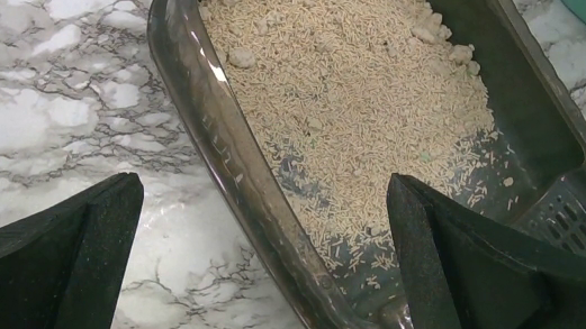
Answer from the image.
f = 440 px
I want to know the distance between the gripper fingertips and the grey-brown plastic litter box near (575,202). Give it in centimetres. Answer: 27.3
